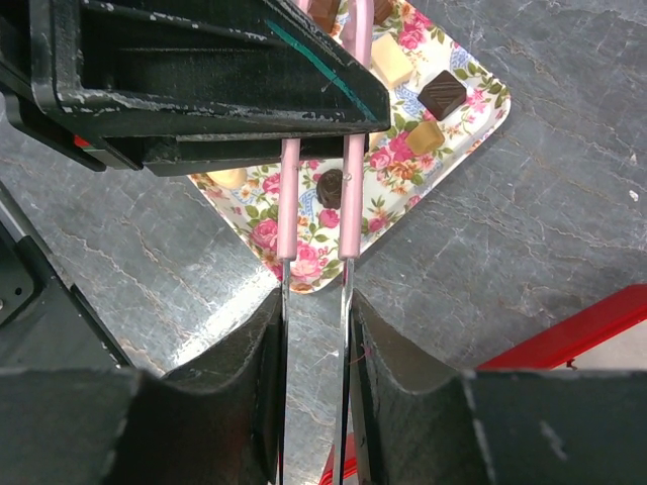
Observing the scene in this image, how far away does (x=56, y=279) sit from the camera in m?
0.324

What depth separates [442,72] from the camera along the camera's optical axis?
28.5 centimetres

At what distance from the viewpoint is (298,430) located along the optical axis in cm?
27.8

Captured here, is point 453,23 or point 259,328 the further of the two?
point 453,23

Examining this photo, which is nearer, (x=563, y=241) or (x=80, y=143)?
(x=80, y=143)

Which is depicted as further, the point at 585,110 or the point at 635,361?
the point at 585,110

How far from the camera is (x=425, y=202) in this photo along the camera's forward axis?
0.289 meters

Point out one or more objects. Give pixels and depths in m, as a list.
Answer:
- flowered tray [475,111]: 0.291 m

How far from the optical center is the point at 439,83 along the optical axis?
0.286 m

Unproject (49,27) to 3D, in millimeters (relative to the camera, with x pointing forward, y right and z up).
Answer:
(83, -58, 46)

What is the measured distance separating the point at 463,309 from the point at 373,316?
18.3 cm

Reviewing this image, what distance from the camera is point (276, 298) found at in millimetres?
132

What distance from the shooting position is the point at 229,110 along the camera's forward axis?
9.9 cm

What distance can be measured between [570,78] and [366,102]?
258 mm

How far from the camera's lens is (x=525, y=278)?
0.271 m

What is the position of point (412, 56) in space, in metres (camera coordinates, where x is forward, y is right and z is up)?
(0.305, 0.071, 0.146)

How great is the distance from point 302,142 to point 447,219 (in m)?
0.179

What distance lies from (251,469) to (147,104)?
0.260 feet
